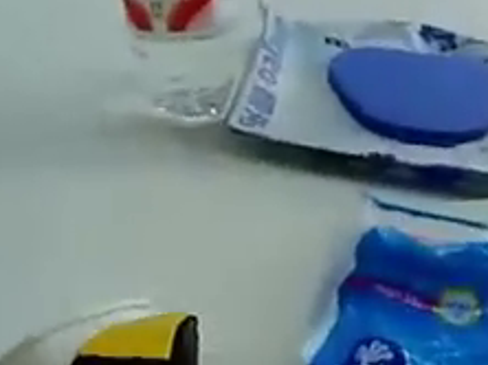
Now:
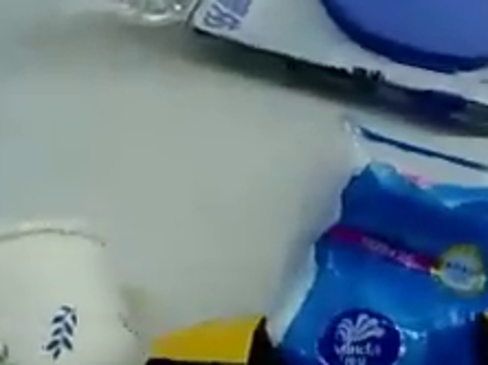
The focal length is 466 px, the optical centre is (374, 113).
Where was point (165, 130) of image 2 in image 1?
[214, 215]
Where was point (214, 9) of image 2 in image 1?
[246, 111]
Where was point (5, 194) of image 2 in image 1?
[77, 273]
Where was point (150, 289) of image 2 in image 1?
[212, 344]
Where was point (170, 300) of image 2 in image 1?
[230, 352]
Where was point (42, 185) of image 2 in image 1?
[111, 265]
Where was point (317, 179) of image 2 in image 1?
[345, 247]
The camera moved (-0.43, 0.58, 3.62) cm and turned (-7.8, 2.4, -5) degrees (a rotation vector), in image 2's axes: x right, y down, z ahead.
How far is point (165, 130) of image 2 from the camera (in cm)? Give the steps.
In image 1: (214, 215)
Lens distortion: too large to triangulate
Depth ~ 16.7 cm
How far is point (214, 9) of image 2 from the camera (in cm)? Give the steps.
In image 1: (246, 111)
Lens distortion: too large to triangulate
Depth ~ 18.7 cm
